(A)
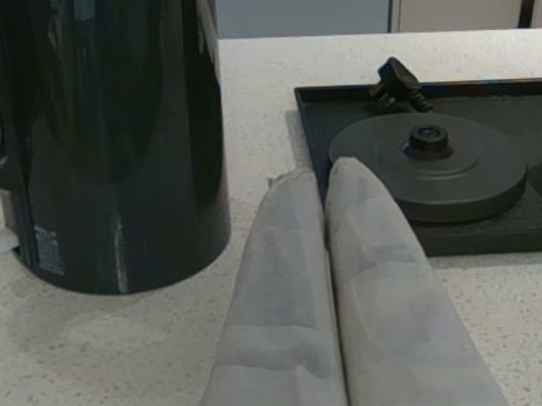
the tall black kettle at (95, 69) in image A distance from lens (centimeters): 42.0
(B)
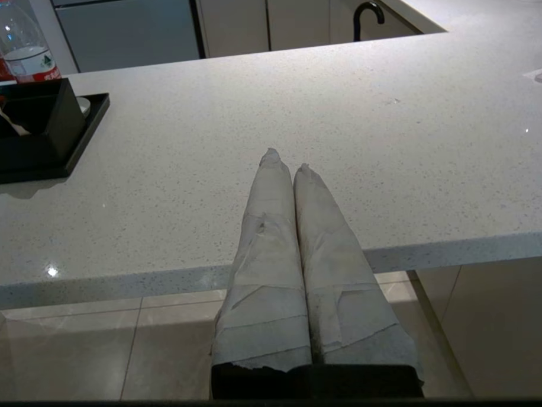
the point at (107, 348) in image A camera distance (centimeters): 44.3
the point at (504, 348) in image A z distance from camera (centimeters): 44.5
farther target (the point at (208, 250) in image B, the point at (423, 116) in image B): point at (423, 116) in image B
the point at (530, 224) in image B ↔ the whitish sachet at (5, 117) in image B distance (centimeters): 63.8
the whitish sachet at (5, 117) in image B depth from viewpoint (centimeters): 49.6
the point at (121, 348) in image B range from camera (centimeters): 125.1
